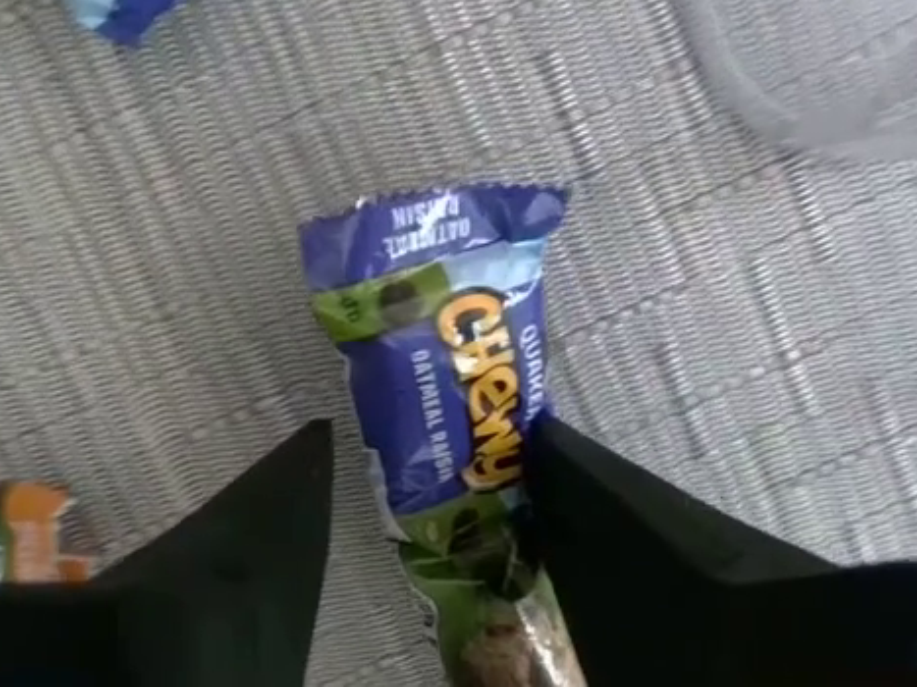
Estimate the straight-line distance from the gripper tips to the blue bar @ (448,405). approx. 2.4 cm
